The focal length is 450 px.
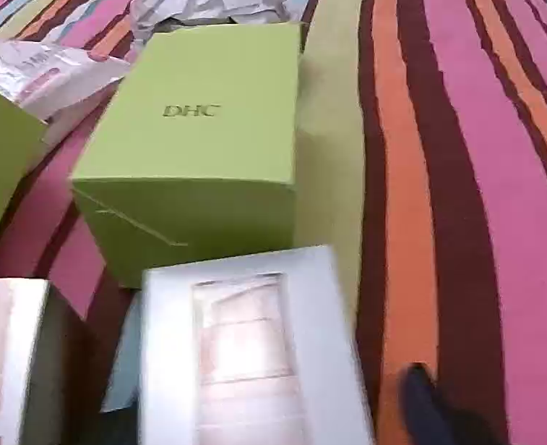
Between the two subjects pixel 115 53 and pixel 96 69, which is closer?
pixel 96 69

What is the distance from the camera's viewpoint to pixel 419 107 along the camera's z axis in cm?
20.2

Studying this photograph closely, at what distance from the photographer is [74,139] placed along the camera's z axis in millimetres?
194

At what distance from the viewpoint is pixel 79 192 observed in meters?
0.102

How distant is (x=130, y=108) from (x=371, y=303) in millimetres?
93

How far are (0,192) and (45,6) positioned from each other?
30.4 cm

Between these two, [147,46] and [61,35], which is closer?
[147,46]

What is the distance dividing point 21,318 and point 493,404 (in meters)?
0.132

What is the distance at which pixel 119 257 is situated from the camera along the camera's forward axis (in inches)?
4.69

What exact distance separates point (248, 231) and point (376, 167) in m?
0.083

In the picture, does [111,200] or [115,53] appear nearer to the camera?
[111,200]

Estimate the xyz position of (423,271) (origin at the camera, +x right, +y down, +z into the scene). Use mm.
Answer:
(49, 16, 140)

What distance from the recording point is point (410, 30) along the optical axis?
0.261 meters

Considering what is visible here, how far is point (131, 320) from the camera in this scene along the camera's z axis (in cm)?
13.1

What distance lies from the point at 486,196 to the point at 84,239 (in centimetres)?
15.5

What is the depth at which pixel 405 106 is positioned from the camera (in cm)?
20.2

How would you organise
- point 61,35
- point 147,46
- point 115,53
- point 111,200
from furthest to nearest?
point 61,35 → point 115,53 → point 147,46 → point 111,200

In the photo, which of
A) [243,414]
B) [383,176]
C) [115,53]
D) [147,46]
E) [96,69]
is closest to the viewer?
[243,414]

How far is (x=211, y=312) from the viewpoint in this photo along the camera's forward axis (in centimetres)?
9.7

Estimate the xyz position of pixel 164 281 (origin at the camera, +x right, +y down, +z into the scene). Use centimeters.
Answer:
(-2.6, 1.4, 10.3)

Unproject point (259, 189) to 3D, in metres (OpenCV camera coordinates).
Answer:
(-0.003, -0.007, 0.099)

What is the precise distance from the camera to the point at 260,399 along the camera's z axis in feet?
0.275

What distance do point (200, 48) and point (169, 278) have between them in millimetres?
83
